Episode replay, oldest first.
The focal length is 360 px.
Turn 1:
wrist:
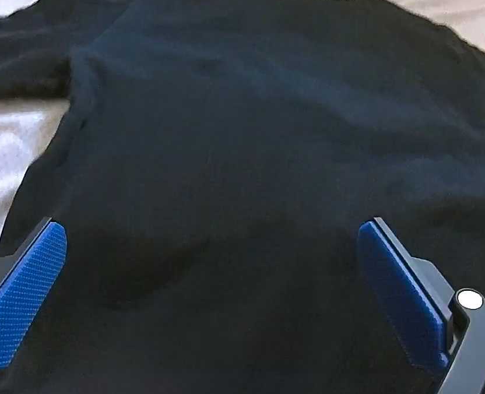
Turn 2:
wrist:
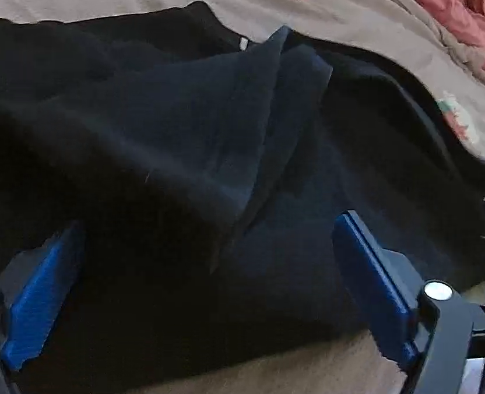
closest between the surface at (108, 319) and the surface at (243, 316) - The surface at (108, 319).
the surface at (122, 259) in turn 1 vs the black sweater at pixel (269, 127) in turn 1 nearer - The surface at (122, 259) in turn 1.
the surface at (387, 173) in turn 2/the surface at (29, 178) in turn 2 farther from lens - The surface at (387, 173) in turn 2.
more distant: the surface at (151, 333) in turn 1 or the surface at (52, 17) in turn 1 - The surface at (52, 17) in turn 1.
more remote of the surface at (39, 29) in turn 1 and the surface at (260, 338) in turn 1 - The surface at (39, 29) in turn 1.
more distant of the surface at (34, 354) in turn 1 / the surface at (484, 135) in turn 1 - The surface at (484, 135) in turn 1.
